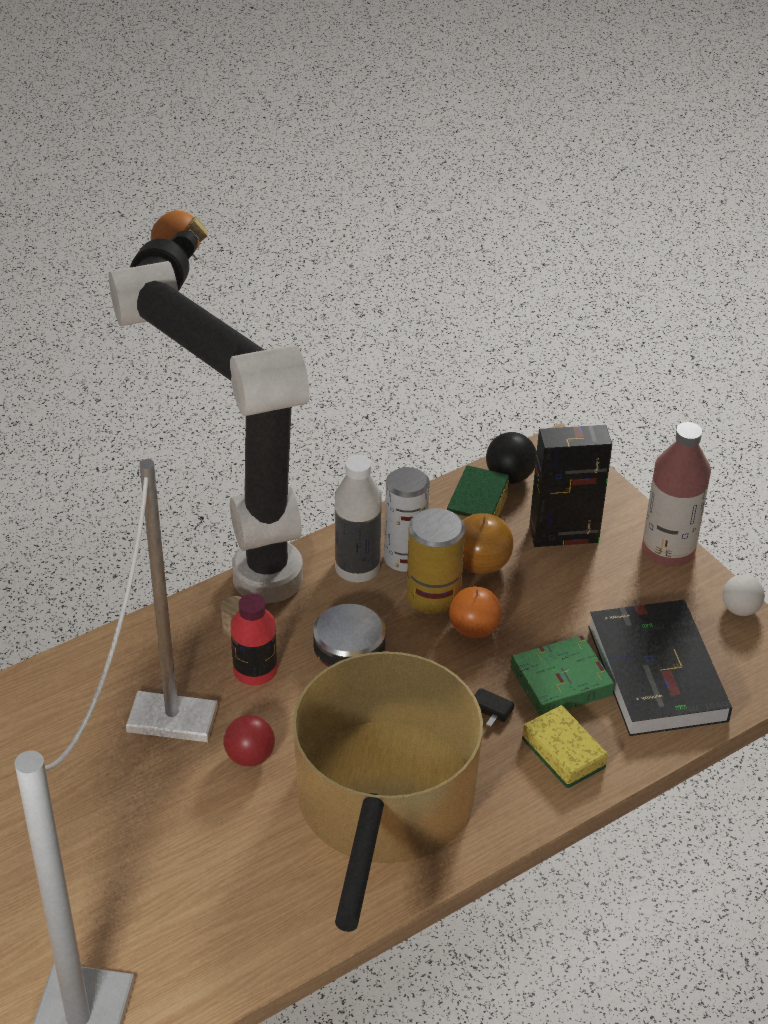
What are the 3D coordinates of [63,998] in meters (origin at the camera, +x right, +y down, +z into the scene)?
(-0.303, 0.461, 1.671)

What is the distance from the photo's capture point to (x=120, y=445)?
3435 millimetres

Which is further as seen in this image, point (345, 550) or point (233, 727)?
point (345, 550)

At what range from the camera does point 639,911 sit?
2671 mm

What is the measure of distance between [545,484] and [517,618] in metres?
0.167

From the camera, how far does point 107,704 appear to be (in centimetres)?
201.7

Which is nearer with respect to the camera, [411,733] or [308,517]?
[411,733]

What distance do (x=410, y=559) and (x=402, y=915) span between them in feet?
1.474

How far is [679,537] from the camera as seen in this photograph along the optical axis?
2162mm

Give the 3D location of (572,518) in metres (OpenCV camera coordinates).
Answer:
(0.234, 0.008, 2.189)

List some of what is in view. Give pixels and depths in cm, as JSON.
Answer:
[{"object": "bottle", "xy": [357, 522], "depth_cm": 209.8}, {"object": "pot", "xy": [387, 752], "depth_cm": 196.7}]

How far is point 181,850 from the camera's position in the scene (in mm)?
1871

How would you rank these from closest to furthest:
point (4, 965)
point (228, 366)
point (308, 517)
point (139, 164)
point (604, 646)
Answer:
point (4, 965)
point (228, 366)
point (604, 646)
point (308, 517)
point (139, 164)

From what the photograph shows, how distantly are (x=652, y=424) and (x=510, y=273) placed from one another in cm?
56.9

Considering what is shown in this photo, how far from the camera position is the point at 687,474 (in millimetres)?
2100

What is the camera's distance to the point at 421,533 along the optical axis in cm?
205.5

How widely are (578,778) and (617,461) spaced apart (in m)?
1.555

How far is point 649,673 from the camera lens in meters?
2.031
